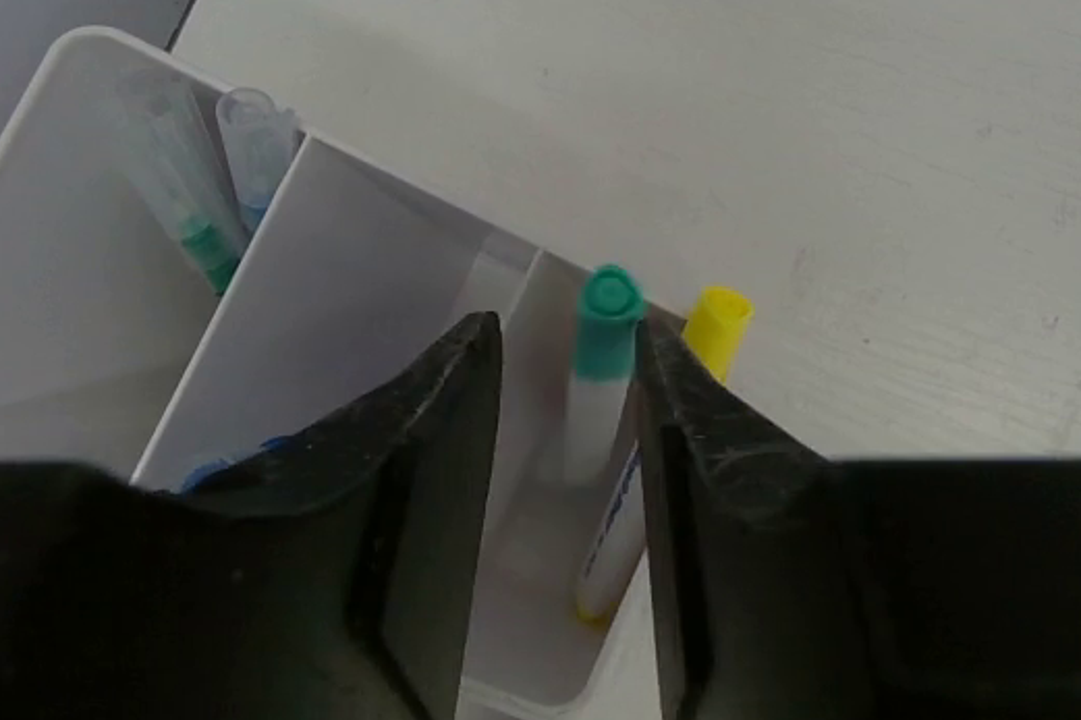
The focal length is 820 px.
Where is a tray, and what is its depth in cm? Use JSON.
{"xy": [341, 299], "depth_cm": 20.6}
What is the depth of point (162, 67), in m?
0.17
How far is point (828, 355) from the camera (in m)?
0.25
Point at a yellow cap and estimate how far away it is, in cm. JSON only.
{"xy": [718, 326], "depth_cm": 17.4}
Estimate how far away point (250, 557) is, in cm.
4.7
